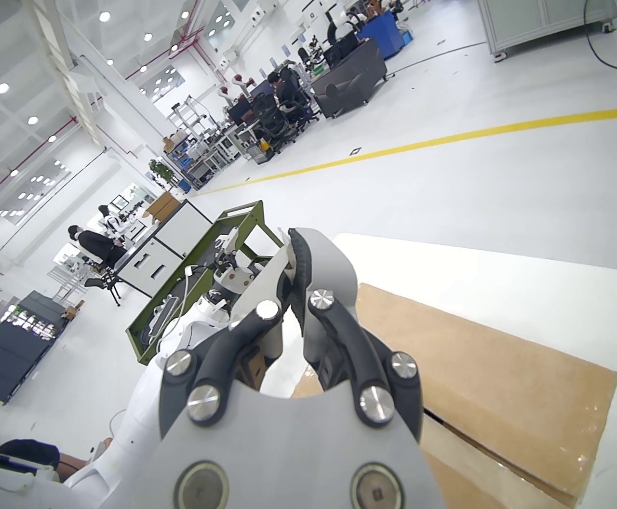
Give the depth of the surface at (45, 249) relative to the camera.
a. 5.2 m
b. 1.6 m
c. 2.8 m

a. 5.2 m

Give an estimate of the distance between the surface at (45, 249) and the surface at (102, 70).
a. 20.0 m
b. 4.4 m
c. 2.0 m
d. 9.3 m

b. 4.4 m

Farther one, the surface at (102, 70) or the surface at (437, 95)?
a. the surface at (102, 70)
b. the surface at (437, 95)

a. the surface at (102, 70)

